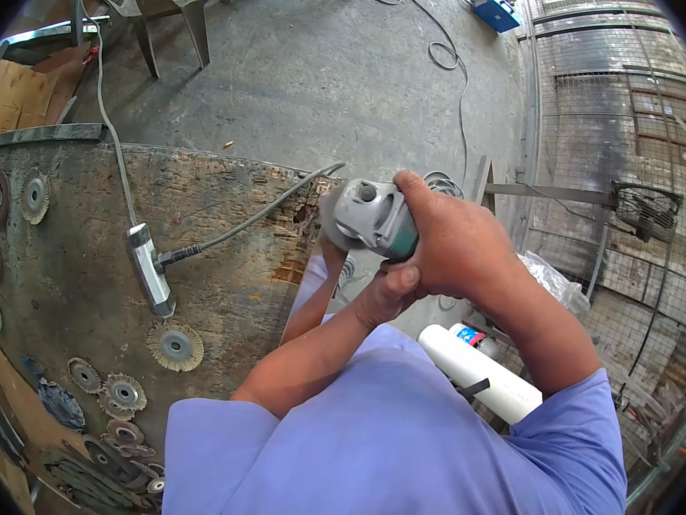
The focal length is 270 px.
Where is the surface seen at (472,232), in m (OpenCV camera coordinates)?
(0.106, -0.021, 0.198)

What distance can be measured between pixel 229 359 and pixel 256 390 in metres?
0.118

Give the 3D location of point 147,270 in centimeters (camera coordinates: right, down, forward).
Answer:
(-24.1, 1.5, 26.1)

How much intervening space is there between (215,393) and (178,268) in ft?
0.759

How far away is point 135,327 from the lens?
301 mm

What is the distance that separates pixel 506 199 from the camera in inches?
65.51

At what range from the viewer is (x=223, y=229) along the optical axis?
32.9 centimetres

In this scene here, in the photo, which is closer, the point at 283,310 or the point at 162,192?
the point at 162,192

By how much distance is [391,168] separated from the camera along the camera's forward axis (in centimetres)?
122.1

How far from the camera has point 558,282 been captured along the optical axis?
1.122m

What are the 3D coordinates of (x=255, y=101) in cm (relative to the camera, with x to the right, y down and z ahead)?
(-37.2, -66.3, 93.7)

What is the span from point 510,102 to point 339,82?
148.6 centimetres

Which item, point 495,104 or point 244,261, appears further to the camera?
point 495,104

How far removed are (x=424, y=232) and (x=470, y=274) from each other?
0.054 m

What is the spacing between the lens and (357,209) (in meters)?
0.256

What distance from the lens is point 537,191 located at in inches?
46.10

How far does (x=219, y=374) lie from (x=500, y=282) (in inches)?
16.56

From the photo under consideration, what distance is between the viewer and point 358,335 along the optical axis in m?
0.317

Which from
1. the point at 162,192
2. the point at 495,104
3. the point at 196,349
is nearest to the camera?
the point at 162,192

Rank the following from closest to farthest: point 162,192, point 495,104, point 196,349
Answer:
point 162,192
point 196,349
point 495,104

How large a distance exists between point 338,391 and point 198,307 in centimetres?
22.9

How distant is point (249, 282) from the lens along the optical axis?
1.189ft
